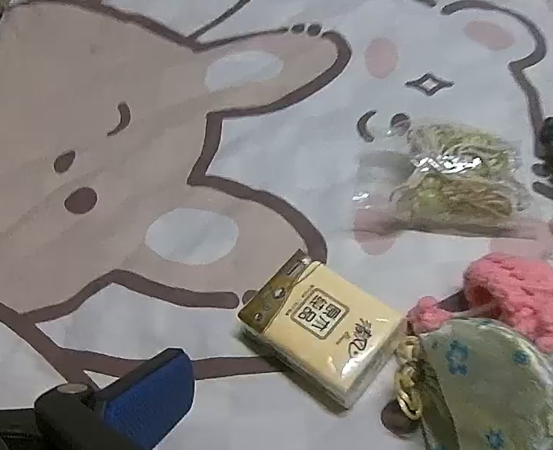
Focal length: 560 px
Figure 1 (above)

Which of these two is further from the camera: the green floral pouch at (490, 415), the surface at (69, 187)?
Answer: the surface at (69, 187)
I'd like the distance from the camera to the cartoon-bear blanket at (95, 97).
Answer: 18.0 in
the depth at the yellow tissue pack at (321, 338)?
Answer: 11.0 in
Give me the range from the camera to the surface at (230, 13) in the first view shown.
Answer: 19.7 in
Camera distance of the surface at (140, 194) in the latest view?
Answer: 15.2 in
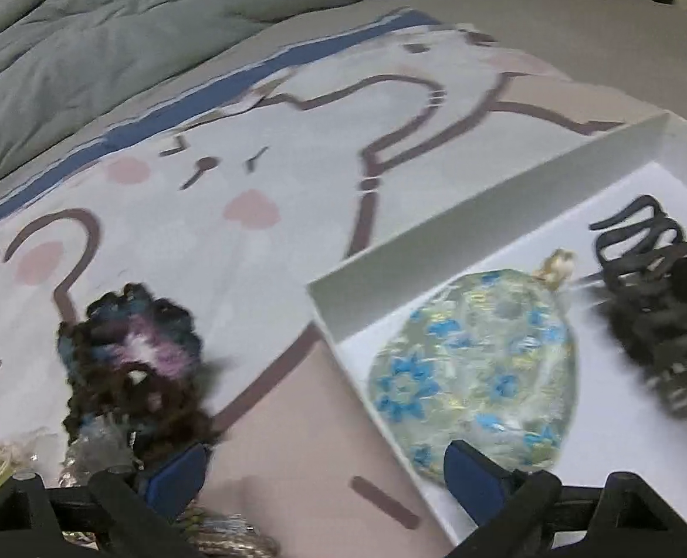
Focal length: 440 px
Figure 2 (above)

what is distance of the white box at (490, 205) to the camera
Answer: 8.3 in
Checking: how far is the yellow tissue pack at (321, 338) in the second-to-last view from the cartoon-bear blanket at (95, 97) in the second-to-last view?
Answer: 11.9 in
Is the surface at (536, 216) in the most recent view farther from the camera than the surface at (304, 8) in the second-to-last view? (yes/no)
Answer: no
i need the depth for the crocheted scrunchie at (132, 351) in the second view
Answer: 6.8 in
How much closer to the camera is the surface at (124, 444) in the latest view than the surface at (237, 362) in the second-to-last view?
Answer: 6.7 in
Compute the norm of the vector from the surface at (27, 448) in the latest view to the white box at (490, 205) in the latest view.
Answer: 11.1 in
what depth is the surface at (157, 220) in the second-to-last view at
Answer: 14.6 in
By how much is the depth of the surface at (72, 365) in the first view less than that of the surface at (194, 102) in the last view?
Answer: 3.9 in
